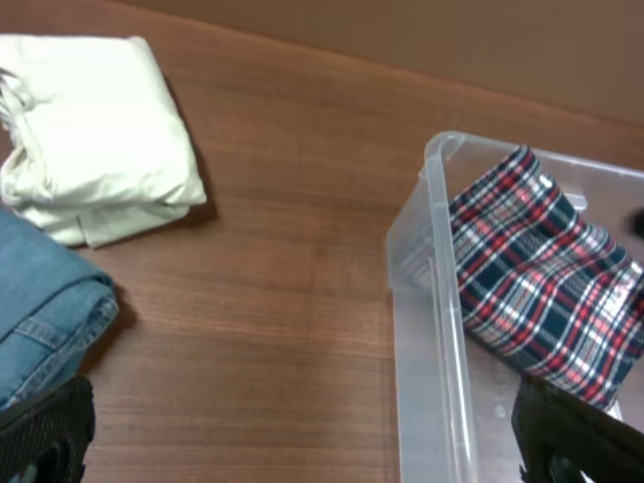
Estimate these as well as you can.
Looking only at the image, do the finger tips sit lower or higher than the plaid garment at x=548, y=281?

lower

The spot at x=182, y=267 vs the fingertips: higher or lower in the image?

higher

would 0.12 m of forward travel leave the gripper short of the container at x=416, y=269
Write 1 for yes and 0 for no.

1

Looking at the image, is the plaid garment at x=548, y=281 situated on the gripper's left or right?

right

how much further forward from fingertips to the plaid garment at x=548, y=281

0.256 m

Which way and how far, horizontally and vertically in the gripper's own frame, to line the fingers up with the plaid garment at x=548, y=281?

right 0.211 m, then down 0.125 m

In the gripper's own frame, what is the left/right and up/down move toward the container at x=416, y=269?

right 0.088 m, then down 0.103 m

